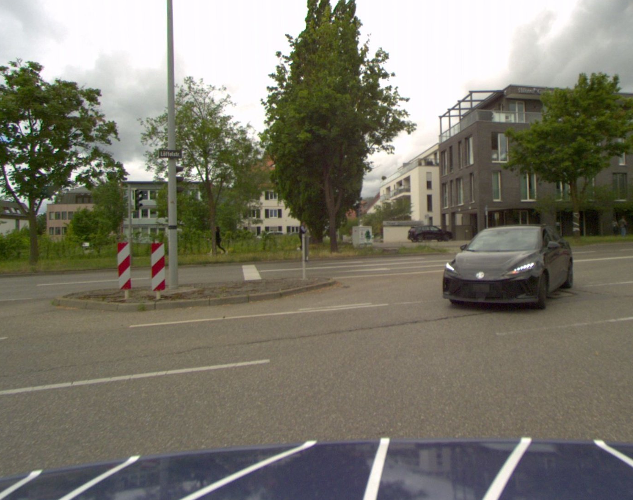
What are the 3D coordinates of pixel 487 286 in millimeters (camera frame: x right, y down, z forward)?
(3164, 662, 7208)

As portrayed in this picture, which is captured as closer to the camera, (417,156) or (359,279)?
(359,279)

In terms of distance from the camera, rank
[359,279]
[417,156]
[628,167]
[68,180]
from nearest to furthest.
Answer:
[359,279] < [68,180] < [628,167] < [417,156]

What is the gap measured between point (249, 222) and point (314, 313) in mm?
67961

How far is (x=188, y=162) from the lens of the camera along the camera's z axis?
20523 mm

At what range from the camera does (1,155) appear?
1874cm

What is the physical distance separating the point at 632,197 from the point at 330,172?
32.3 m

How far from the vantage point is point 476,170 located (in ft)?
114

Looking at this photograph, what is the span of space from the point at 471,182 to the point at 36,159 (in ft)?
101

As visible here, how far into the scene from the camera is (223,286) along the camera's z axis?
12.4 m

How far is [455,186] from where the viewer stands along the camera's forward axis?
130 ft

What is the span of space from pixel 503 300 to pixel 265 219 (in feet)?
196

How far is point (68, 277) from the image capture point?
17.8 meters

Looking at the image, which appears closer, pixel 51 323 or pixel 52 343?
pixel 52 343

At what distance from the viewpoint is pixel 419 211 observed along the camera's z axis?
170 feet

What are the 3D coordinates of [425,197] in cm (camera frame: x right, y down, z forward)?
(1425, -671, 5111)

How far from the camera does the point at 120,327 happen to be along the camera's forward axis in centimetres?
823

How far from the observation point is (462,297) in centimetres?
828

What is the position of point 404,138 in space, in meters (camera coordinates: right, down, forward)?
(5.09, -6.20, 22.46)

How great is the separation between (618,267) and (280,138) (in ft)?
49.8

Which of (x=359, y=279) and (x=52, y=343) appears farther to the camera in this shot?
(x=359, y=279)

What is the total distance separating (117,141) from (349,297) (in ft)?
51.0

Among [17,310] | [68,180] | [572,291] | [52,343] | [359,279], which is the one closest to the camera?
[52,343]
